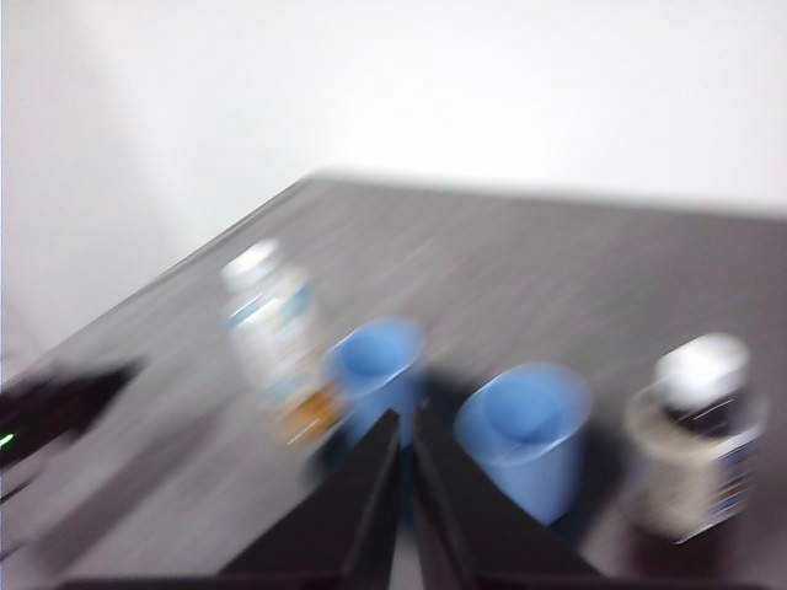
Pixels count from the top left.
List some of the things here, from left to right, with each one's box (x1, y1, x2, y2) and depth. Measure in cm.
1. white plastic bottle: [221, 240, 338, 441], 50.5 cm
2. blue cup: [327, 317, 424, 447], 54.6 cm
3. blue cup: [454, 364, 591, 525], 47.0 cm

